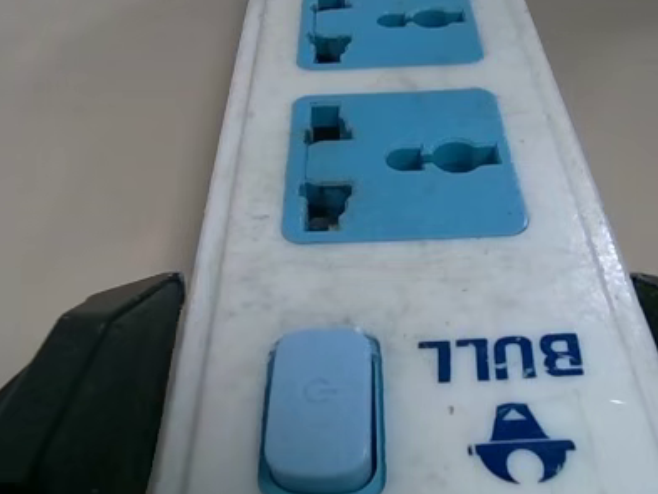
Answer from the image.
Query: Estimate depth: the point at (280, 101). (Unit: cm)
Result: 10.4
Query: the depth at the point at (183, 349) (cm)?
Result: 7.4
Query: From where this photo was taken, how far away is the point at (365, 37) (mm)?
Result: 114
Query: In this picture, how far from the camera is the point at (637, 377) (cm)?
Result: 6.8
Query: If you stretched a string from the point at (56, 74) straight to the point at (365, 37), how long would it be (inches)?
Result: 4.0
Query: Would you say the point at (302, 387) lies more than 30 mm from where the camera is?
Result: Yep.
